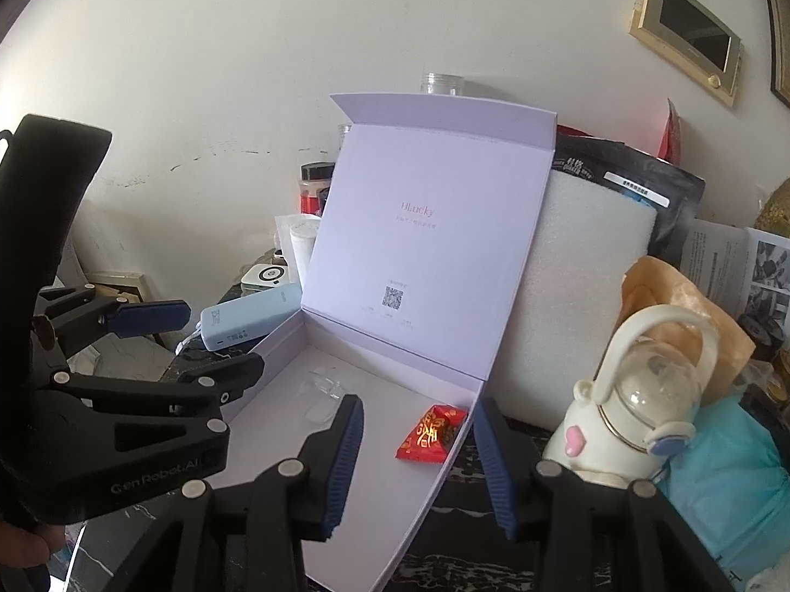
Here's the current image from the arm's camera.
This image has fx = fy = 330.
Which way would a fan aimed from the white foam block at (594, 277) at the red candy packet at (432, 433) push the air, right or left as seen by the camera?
left
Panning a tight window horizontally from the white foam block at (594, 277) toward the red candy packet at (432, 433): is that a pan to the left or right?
left
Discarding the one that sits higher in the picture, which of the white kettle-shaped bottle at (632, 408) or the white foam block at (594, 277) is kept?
the white kettle-shaped bottle
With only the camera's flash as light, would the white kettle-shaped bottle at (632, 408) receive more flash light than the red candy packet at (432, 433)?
yes
